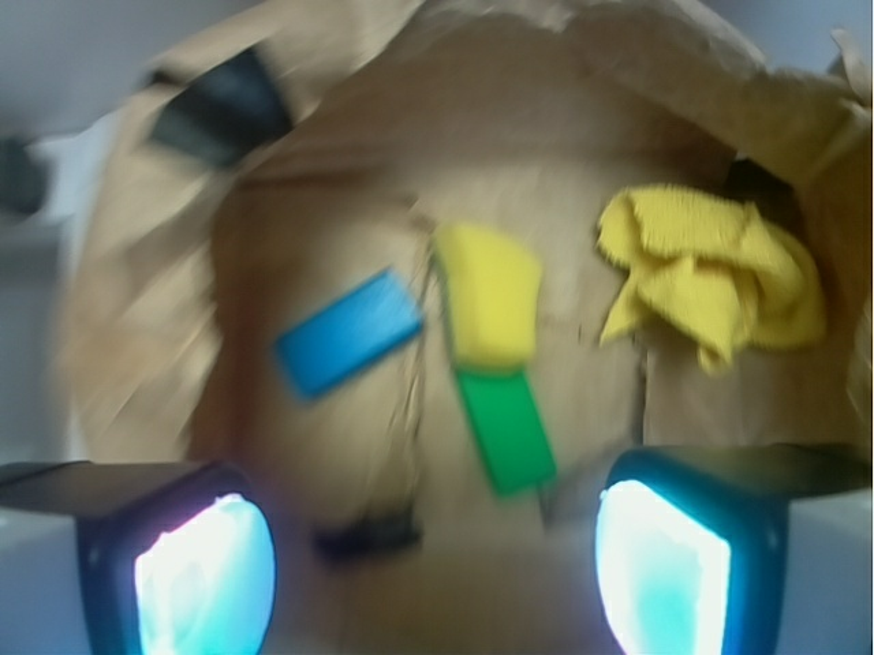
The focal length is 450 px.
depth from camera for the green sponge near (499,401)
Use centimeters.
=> 19.0cm
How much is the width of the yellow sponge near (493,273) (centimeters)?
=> 3.5cm
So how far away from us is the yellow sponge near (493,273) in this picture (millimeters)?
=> 173mm
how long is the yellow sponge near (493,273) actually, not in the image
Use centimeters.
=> 5.7cm
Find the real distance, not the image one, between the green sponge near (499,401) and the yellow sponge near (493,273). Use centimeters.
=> 5.5cm
